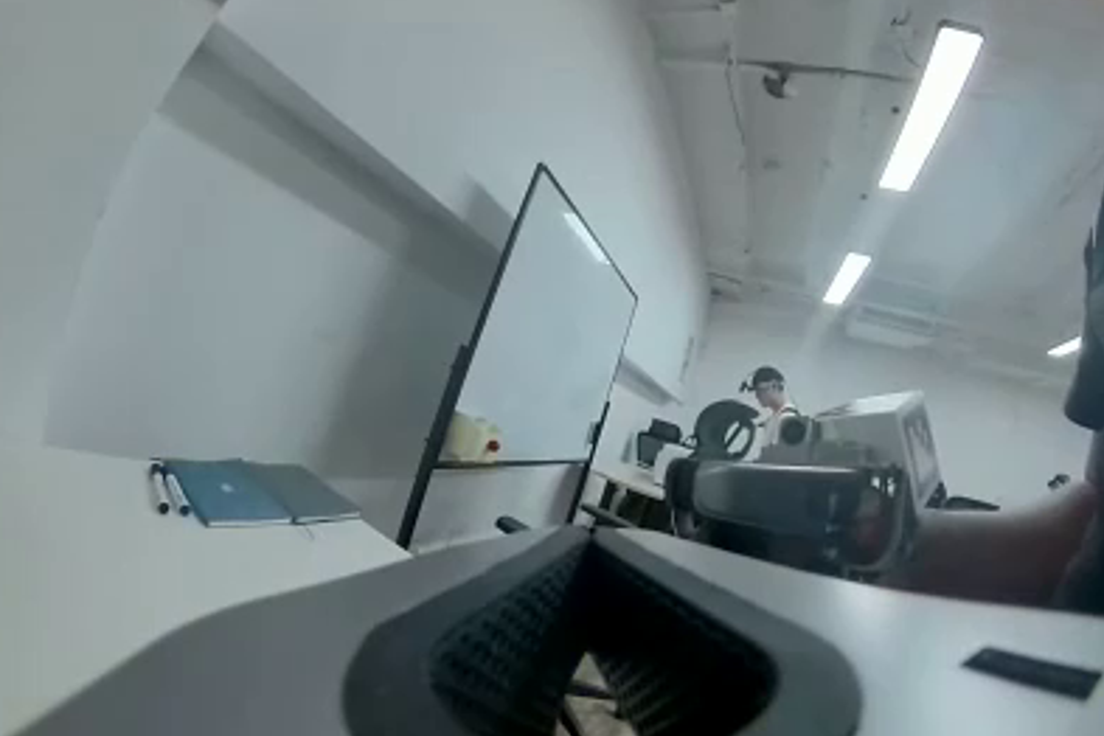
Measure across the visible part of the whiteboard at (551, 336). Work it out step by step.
Real span: about 85.2 cm
Endpoints: (511, 459), (587, 227)
Apparent span = sqrt((587 - 511)^2 + (459 - 227)^2) = 244 px
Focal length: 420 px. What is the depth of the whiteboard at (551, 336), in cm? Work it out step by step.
Depth = focal length * real span / apparent span = 420 * 85.2 / 244 = 146.7 cm
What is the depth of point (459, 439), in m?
1.033
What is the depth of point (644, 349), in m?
3.043
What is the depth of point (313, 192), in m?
0.875
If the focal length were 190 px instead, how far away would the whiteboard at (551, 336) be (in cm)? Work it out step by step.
Depth = focal length * real span / apparent span = 190 * 85.2 / 244 = 66.3 cm
